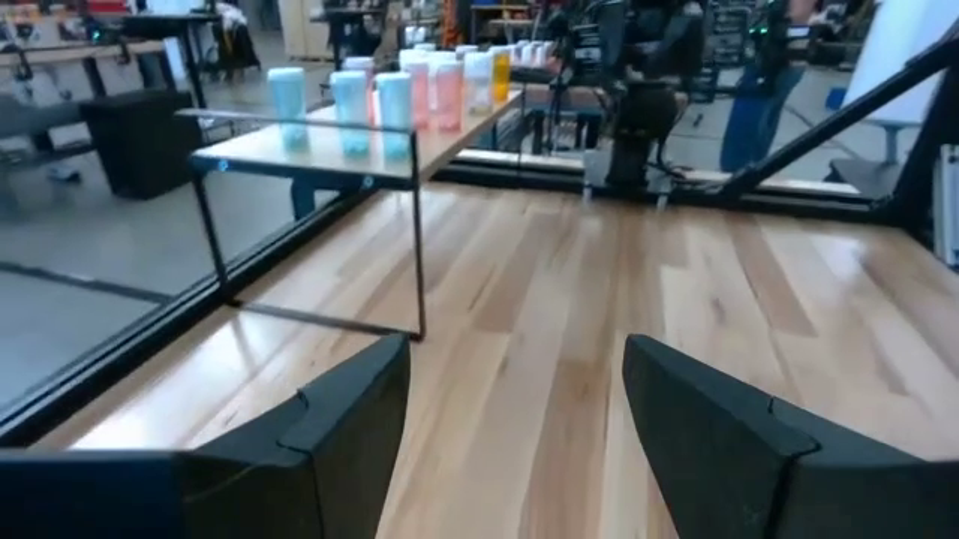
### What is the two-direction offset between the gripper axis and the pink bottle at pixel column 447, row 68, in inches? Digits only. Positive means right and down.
(-1.7, -3.2)

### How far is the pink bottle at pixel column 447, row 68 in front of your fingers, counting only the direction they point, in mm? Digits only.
386

